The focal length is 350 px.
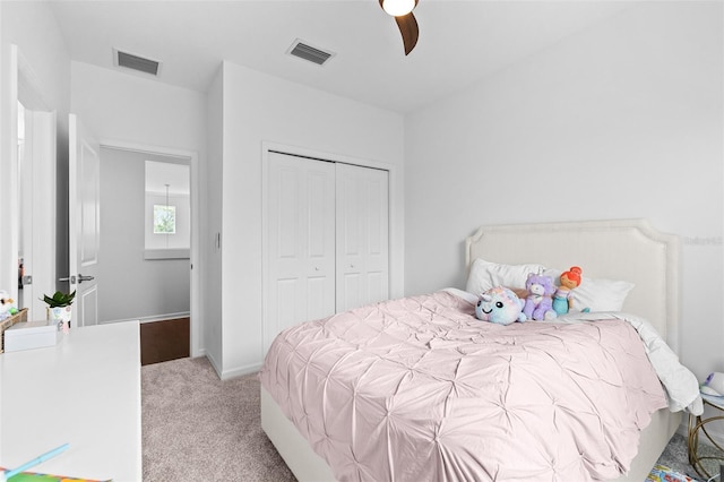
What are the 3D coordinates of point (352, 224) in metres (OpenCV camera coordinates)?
(-0.10, -0.18, 3.77)

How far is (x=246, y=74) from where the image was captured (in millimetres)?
3020

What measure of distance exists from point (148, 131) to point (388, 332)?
9.57ft

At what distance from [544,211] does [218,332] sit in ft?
9.40

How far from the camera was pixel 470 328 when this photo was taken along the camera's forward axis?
1.95m

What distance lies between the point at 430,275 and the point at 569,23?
241 cm

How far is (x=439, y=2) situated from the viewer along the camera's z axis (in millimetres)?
2195

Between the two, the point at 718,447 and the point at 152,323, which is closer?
the point at 718,447

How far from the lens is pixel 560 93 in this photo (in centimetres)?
262

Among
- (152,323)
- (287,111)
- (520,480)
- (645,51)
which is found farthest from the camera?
(152,323)

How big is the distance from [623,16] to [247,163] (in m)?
2.94

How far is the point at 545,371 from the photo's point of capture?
4.05 feet

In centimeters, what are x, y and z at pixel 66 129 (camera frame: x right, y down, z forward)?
(-224, -84, 262)

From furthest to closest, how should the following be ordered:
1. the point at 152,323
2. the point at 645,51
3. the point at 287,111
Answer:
the point at 152,323 → the point at 287,111 → the point at 645,51

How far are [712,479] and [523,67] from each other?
9.39ft

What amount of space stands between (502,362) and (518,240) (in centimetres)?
181

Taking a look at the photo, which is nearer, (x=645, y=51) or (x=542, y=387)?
(x=542, y=387)

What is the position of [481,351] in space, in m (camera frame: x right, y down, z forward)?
(0.49, 0.46, 1.43)

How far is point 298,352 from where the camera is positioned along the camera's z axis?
164 centimetres

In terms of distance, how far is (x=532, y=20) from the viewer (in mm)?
2389

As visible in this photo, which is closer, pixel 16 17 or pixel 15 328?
pixel 15 328

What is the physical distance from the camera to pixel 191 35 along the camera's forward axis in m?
2.55

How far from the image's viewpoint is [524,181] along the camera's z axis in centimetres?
286
